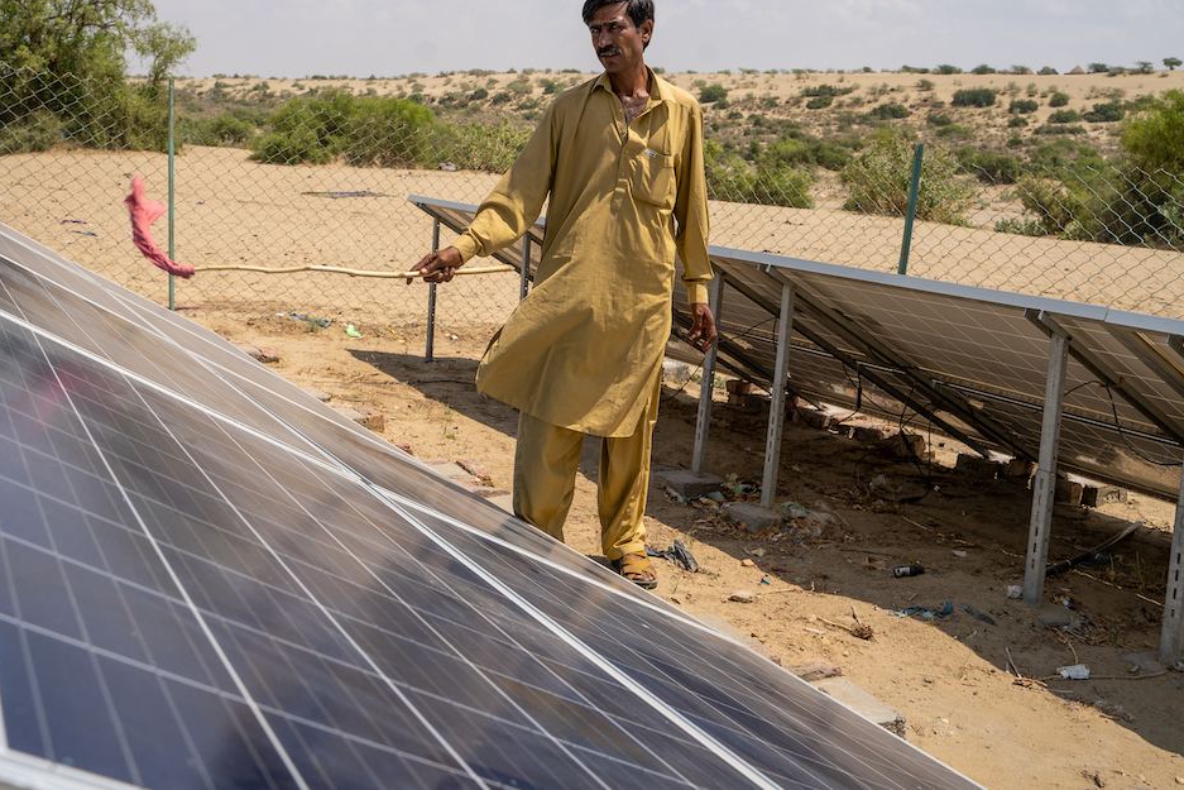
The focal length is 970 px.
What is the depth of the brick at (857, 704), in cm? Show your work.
Edge pixels: (816, 681), (904, 736)
Real size ≈ 34.8 cm
Apparent size = √((904 − 816)² + (736 − 681)²) = 104 px
Distance = focal length × real size ÷ apparent size = 970 × 34.8 ÷ 104 = 324.6 cm
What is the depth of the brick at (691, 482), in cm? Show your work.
Edge pixels: (658, 474), (723, 483)
Real size ≈ 39.8 cm
Apparent size = √((723 − 658)² + (483 − 474)²) = 66 px
Distance = focal length × real size ÷ apparent size = 970 × 39.8 ÷ 66 = 584.9 cm
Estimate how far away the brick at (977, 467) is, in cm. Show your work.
Edge pixels: (956, 461), (1000, 472)
Real size ≈ 31.3 cm
Apparent size = √((1000 − 956)² + (472 − 461)²) = 45 px
Distance = focal length × real size ÷ apparent size = 970 × 31.3 ÷ 45 = 674.7 cm
